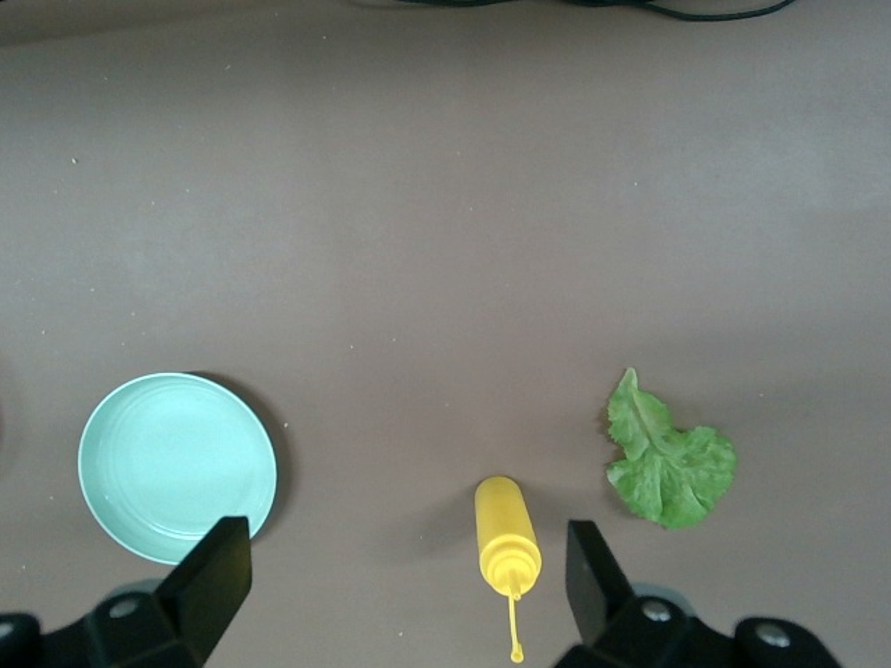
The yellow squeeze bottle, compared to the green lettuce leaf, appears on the left side in the image.
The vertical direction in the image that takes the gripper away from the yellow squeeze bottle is up.
